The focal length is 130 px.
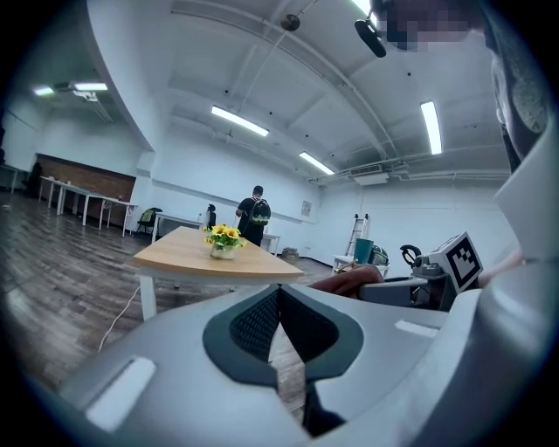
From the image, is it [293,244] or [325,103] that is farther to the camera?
[293,244]

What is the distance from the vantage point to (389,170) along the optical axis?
9.148ft

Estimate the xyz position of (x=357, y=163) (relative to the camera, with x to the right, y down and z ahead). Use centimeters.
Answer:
(253.0, -183.0, 368.5)

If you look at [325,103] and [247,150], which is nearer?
[325,103]

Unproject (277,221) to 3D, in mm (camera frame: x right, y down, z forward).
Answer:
(-62, 33, 4472)

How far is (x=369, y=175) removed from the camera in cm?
309.0

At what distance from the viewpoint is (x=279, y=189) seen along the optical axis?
14.382ft

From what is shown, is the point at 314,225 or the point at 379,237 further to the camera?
the point at 314,225

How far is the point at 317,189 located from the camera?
5.328m

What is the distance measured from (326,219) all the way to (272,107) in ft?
13.369

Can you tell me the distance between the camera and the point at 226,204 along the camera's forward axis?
11.928 ft

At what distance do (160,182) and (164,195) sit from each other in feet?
1.270

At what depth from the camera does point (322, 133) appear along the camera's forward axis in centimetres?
283.8

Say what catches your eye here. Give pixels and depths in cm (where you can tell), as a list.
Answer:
- plant (222, 241): 60.7 cm
- person (254, 215)

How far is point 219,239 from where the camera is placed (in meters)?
0.609

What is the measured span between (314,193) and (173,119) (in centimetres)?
535.3

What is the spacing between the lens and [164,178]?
2.655 m

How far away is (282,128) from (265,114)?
0.518 m
